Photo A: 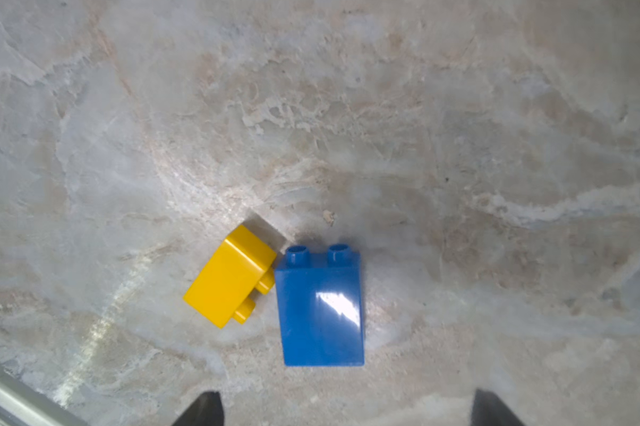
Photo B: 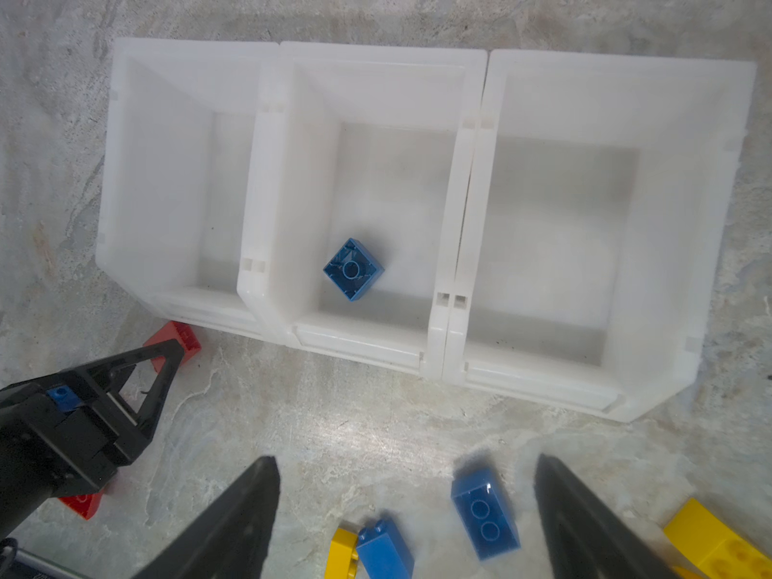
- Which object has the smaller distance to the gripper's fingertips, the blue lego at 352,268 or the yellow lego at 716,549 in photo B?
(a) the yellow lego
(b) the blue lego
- (b)
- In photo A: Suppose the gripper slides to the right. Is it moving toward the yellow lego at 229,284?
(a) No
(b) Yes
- (a)
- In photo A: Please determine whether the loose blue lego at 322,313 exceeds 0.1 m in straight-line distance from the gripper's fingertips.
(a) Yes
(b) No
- (b)
